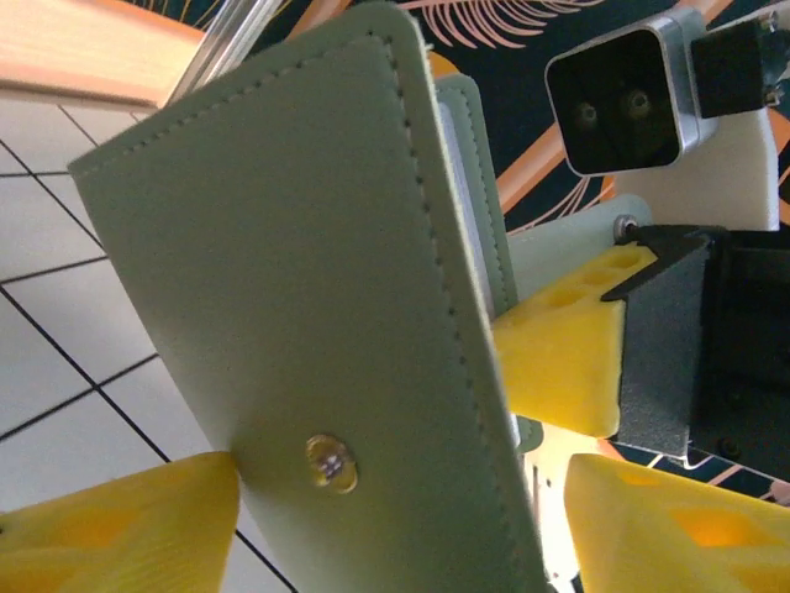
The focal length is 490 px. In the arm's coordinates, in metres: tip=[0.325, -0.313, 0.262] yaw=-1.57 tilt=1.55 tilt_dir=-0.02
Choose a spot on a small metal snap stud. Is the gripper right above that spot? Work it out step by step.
Small metal snap stud: at (331, 461)
Going straight down, the gripper lands: below the picture
Gap right in the picture ≈ -0.019 m
Gap up in the picture ≈ -0.011 m (measured parallel to the ground, though from here the point appears above the landing spot)
Picture right, in the arm's axes = (cos(yaw), sin(yaw)) = (cos(-1.57), sin(-1.57)) = (0.001, -1.000)
Picture up, in the arm's axes = (-sin(yaw), cos(yaw)) = (1.000, 0.001)
Move = gap right * picture right + gap up * picture up = -0.019 * (0.001, -1.000) + (-0.011) * (1.000, 0.001) = (-0.011, 0.019) m
Target = tip + move = (0.325, -0.313) + (-0.011, 0.019) = (0.314, -0.294) m
Distance to move = sqrt((-0.011)^2 + 0.019^2) = 0.022 m
Lined up (within 0.02 m)? 0.022 >= 0.02, so no
